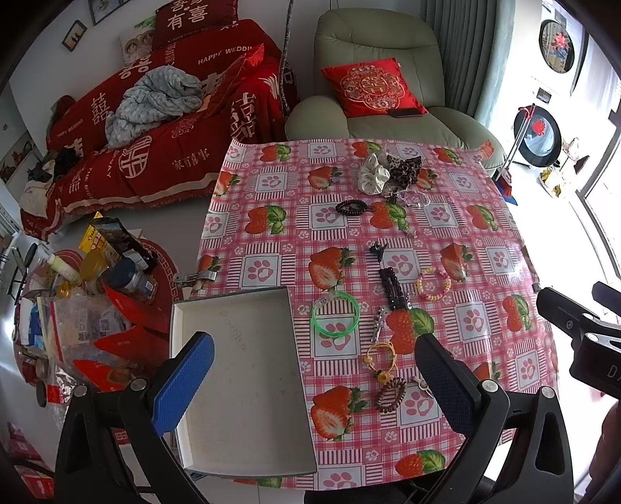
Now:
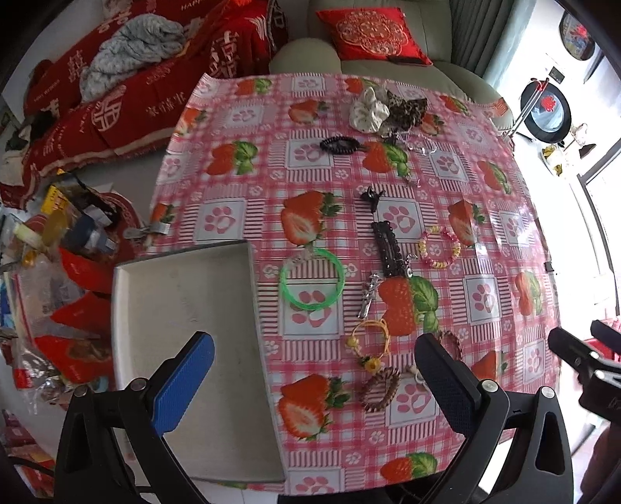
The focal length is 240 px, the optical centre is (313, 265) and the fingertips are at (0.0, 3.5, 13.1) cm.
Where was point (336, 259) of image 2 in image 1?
[353, 299]
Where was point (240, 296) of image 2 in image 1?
[282, 329]
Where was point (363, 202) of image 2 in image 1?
[371, 254]
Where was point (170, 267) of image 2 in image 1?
[220, 307]
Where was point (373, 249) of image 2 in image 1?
[380, 290]
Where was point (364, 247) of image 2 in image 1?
[374, 288]
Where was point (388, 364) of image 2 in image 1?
[396, 376]
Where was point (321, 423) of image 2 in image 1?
[345, 425]
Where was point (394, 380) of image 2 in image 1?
[401, 388]
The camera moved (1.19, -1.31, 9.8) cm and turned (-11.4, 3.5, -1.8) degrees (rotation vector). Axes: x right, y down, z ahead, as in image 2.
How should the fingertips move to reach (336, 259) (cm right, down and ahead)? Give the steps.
Match in image 1: (353, 299)
Lens distortion: small
Without the rotation = (353, 299) rotated by (11.4, -3.5, 1.8) degrees = (337, 252)
Parallax in y = 252 − 259 = -7 px, too small to triangulate
Depth by eye ≈ 29.6 cm
Right of the camera = (x − centre x) × depth ÷ focal length = (336 − 313) × 29.6 ÷ 240 = 2.8 cm
Down from the camera = (y − centre y) × depth ÷ focal length = (259 − 265) × 29.6 ÷ 240 = -0.7 cm
Offset = (right, down, depth) − fingertips = (2.8, -0.7, 29.6) − (0.0, 3.5, 13.1) = (2.8, -4.2, 16.5) cm
Between the fingers? no
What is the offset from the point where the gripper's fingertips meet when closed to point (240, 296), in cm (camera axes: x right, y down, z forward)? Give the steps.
Match in image 1: (282, 329)
Lens distortion: small
Without the rotation = (282, 329) rotated by (11.4, -3.5, 1.8) degrees = (267, 279)
Parallax in x = 267 − 240 = 27 px
Pixels from centre = 267 − 313 = -46 px
Depth = (focal length × move right − pixels from centre × move ahead) ÷ parallax = (240 × 1.19 − (-46) × 9.8) ÷ 27 = (285.6 − (-450.8)) ÷ 27 = 736.4 ÷ 27 = 27.3 cm
Right of the camera ≈ -8.6 cm
Down from the camera ≈ 3.8 cm
Offset = (right, down, depth) − fingertips = (-8.6, 3.8, 27.3) − (0.0, 3.5, 13.1) = (-8.6, 0.3, 14.2) cm
Between the fingers? no
